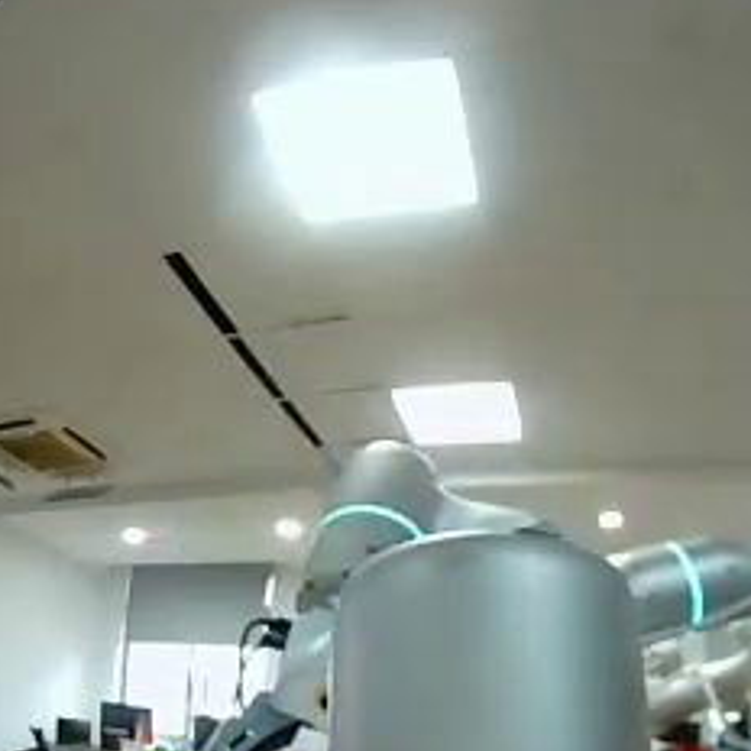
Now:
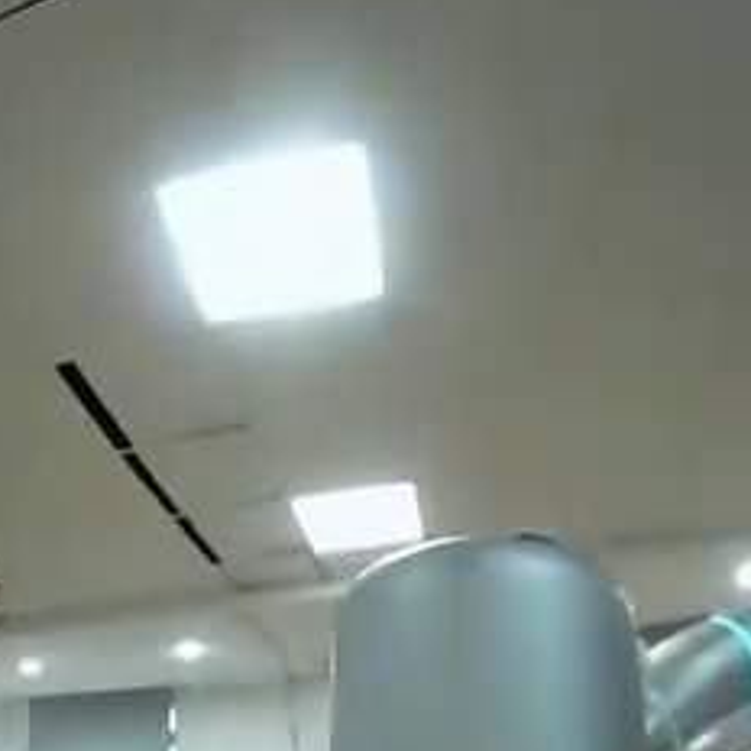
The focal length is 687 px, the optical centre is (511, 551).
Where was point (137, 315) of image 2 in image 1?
[240, 213]
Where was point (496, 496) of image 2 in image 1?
[597, 405]
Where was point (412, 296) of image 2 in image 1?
[508, 206]
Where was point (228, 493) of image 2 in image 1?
[329, 381]
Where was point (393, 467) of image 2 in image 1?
[493, 367]
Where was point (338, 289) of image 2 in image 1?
[434, 196]
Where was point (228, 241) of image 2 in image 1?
[322, 147]
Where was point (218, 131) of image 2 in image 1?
[309, 46]
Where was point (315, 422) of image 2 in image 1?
[415, 319]
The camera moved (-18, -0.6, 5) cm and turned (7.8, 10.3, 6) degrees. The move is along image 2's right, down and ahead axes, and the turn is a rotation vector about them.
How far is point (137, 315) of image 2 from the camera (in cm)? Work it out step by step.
Same point in image 1: (240, 213)
Lens distortion: too large to triangulate
Estimated depth ≈ 189.5 cm
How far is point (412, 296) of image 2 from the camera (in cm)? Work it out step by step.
Same point in image 1: (508, 206)
Lens distortion: too large to triangulate
Estimated depth ≈ 215.1 cm
